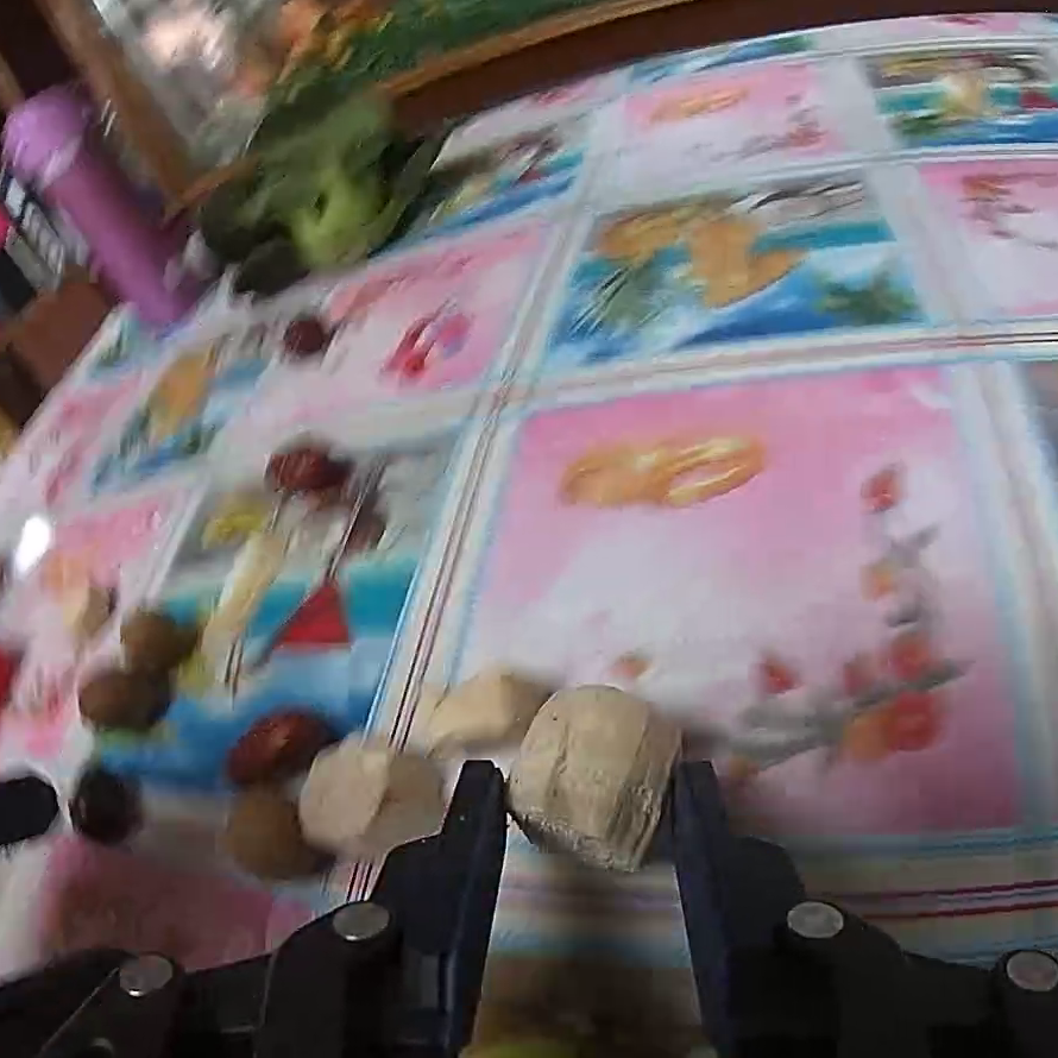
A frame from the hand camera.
**Within the frame, could more equal-width items be lined up side by side to the left of the brown round fruit at (156, 643) than to its right?**
no

**If a push sent the pale rough chunk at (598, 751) sliding away from the brown round fruit at (156, 643), which direction would it head from the camera's viewpoint, left or right?**
right

**Suppose both were swapped for identical balls at the same spots. Which ball would appear larger, the pale rough chunk or the brown round fruit at (156, 643)?**
the pale rough chunk

